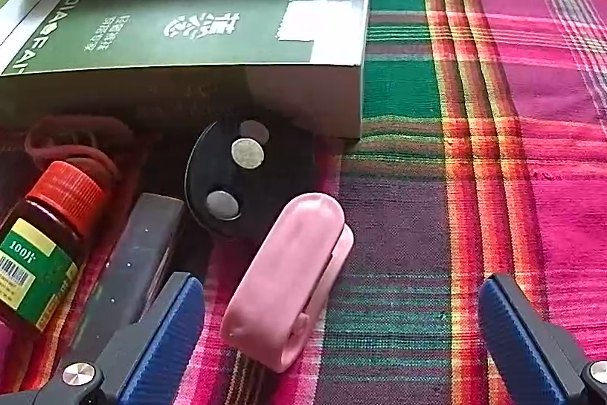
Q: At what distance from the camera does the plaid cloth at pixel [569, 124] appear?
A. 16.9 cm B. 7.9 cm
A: A.
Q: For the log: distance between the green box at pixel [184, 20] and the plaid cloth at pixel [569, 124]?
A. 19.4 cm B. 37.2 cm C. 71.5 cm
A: A.
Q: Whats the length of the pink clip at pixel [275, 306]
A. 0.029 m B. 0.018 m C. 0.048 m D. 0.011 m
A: C.
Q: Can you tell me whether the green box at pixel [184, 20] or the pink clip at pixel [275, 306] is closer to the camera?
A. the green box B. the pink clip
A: B.
